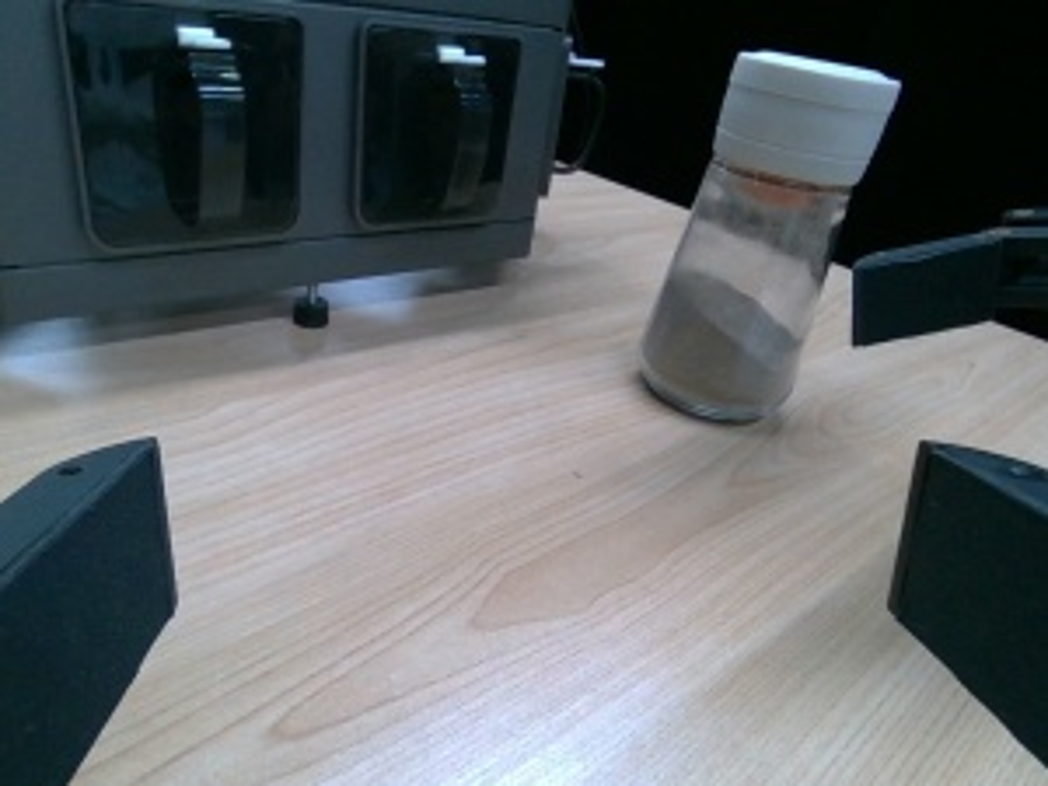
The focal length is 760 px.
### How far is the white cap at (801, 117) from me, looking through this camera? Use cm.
Its depth is about 26.8cm.

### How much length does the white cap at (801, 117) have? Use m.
around 0.055m

